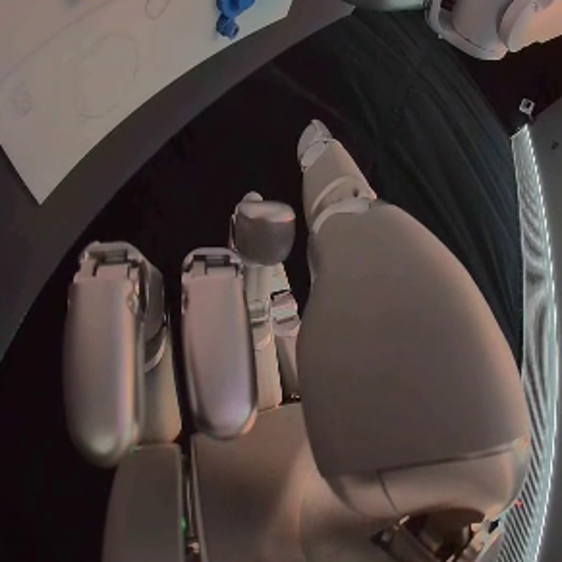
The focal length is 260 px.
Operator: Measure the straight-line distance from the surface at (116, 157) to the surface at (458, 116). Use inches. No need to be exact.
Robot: 73
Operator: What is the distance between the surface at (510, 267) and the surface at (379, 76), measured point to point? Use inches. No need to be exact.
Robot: 46
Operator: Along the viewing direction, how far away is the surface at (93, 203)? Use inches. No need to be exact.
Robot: 10
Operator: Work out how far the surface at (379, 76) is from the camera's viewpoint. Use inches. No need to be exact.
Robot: 37
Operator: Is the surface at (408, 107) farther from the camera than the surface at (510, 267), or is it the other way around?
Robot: surface at (510, 267)
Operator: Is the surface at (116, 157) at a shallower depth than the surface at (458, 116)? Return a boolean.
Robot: true
